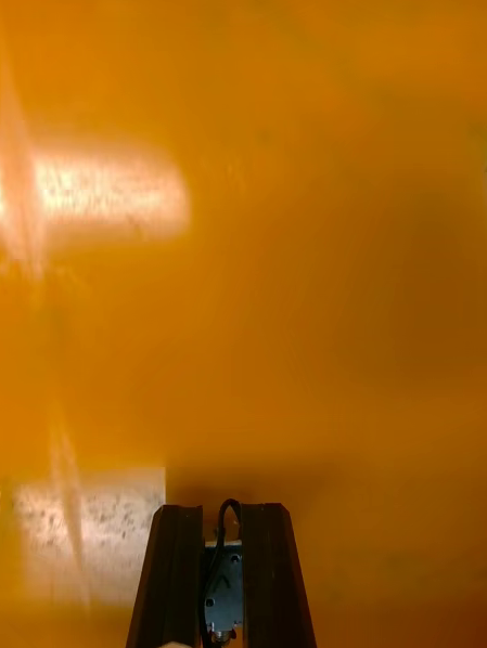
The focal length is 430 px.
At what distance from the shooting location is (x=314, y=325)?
0.095m

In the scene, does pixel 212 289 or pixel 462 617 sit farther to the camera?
pixel 462 617

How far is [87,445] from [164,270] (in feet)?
0.153

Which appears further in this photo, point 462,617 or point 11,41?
point 462,617

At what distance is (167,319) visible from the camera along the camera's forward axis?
0.306 feet

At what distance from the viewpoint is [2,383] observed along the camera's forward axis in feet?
0.314

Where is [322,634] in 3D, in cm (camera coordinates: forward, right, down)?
(11.9, 2.2, 8.6)

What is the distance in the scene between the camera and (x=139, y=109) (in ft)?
0.269

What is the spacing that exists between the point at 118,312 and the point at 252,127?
4.7 cm

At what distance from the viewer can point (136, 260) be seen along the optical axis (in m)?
0.090

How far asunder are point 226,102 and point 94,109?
0.026 meters

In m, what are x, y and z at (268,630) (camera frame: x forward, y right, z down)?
(0.069, 0.004, 0.050)

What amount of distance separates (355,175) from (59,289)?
67mm

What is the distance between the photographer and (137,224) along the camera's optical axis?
0.088m

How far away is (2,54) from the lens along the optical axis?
0.078 meters

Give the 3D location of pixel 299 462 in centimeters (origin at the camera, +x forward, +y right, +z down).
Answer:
(10.4, 1.4, 3.3)

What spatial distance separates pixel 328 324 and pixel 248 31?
0.198 feet

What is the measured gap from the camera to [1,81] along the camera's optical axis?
0.261 feet

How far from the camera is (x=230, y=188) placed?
0.087 m

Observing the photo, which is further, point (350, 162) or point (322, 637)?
point (322, 637)

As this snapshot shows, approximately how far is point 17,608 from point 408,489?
10.9 centimetres
